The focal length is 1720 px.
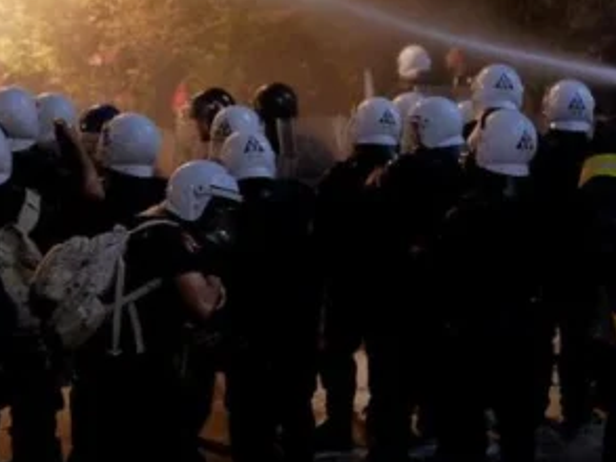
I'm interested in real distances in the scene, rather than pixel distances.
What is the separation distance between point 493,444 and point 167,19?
1099 cm

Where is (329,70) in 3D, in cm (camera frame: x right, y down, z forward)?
(25, -195, 2078)

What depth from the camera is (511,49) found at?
19.7 metres

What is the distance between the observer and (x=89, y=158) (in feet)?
30.0

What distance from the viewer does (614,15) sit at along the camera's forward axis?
65.3 feet

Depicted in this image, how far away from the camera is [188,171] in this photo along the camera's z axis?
23.0 ft

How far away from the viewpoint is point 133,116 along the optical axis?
838 cm

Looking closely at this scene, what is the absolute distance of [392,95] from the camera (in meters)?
20.0

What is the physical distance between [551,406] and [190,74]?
33.6 ft

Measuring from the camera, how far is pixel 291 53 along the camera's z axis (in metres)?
20.6

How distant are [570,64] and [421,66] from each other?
531 cm

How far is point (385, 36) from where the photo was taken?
19.9 metres

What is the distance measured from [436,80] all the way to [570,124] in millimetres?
10558

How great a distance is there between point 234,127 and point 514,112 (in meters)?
1.59

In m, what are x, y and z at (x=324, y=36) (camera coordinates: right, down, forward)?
(0.20, -2.28, 20.16)

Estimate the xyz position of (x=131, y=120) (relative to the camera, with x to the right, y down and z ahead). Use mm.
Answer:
(-851, -532, 8272)

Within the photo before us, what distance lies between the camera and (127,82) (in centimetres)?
2026
